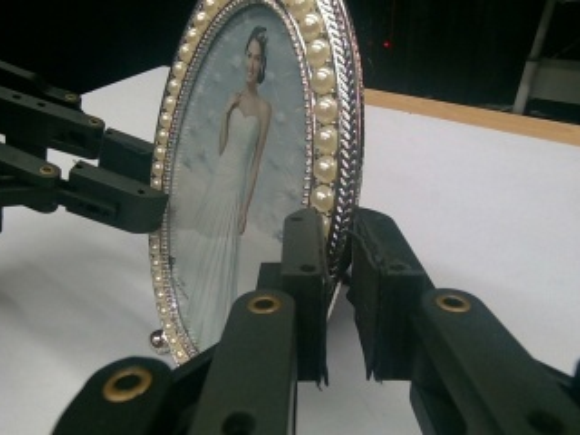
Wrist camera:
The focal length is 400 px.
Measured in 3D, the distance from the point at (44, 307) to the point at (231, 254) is 15 centimeters.
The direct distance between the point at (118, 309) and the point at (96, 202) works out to 8 centimeters.
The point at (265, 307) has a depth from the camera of 7 centimeters.
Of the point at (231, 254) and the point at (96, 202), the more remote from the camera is the point at (96, 202).
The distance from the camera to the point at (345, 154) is 10 centimeters.
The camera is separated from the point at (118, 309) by 22 centimeters.
